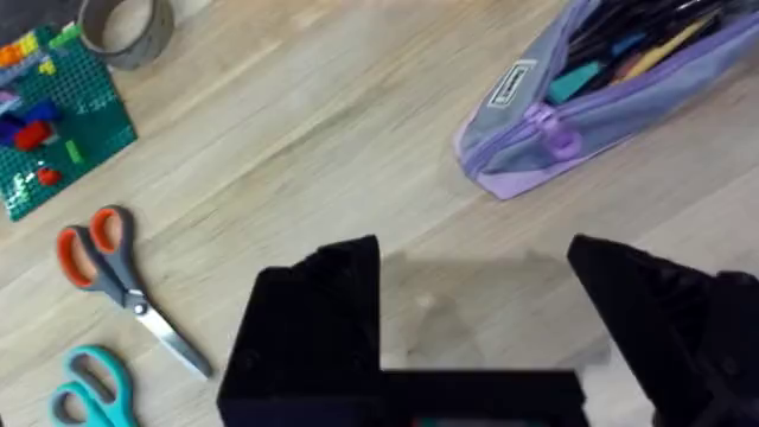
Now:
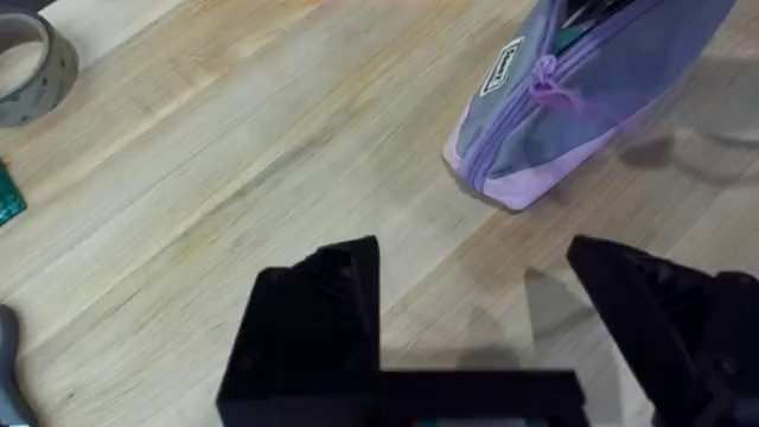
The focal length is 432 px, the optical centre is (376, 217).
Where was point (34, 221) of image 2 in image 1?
[143, 149]
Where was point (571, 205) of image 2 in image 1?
[548, 196]
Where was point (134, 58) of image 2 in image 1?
[217, 19]
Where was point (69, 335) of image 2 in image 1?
[166, 236]
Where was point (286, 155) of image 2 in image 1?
[326, 121]
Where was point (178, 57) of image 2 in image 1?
[251, 21]
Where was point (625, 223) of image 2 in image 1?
[591, 218]
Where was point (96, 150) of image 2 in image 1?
[186, 97]
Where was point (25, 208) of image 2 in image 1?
[137, 138]
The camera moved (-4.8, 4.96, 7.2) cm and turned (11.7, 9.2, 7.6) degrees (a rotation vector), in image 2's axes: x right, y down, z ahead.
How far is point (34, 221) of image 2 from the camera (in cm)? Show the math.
Same point in image 1: (143, 149)
Lens distortion: small
Corrected for the turn = (143, 149) rotated by (-11.7, -9.2, -7.6) degrees = (43, 275)
Parallax in y = 275 - 221 = 54 px
Pixels from centre = 275 - 217 = 58 px
Depth = (focal length * move down - pixels from centre * move ahead) / parallax = (432 * 4.96 - 58 * 7.2) / 54 = (2142.72 - 417.6) / 54 = 1725.12 / 54 = 31.9 cm
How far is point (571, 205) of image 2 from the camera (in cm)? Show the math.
Same point in image 1: (548, 196)
Lens distortion: small
Corrected for the turn = (548, 196) rotated by (-11.7, -9.2, -7.6) degrees = (474, 266)
Parallax in x = 474 - 571 = -97 px
Pixels from centre = 474 - 376 = 98 px
Depth = (focal length * move right - pixels from centre * move ahead) / parallax = (432 * (-4.8) - 98 * 7.2) / (-97) = (-2073.6 - 705.6) / (-97) = -2779.2 / (-97) = 28.7 cm
